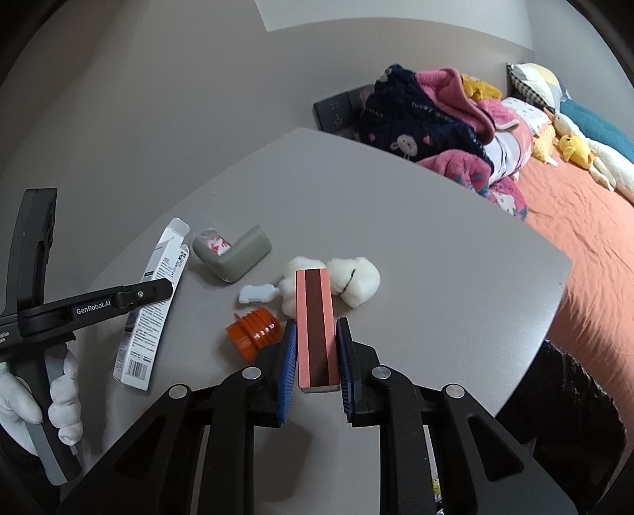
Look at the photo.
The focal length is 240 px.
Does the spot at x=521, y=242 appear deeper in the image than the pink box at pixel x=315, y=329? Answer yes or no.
Yes.

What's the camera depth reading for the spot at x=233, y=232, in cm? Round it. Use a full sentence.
Relative to the camera, the spot at x=233, y=232 sits at a depth of 28 centimeters.

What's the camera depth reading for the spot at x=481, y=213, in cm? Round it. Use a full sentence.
From where the picture was taken, the spot at x=481, y=213 is about 20 centimeters away.

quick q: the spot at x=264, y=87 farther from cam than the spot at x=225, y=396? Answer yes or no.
Yes.

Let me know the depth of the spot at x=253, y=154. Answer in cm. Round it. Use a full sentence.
From the look of it, the spot at x=253, y=154 is 40 centimeters from the camera.

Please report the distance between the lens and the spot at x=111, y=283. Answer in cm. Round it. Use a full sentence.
The camera depth at the spot at x=111, y=283 is 30 centimeters.

